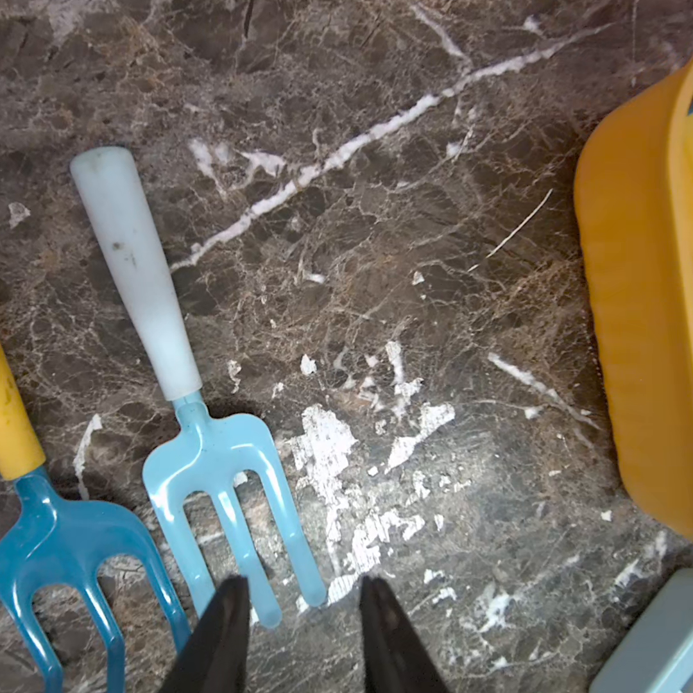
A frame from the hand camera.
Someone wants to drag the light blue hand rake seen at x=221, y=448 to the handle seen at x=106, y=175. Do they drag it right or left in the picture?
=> Left.
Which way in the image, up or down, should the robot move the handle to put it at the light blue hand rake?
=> Down.
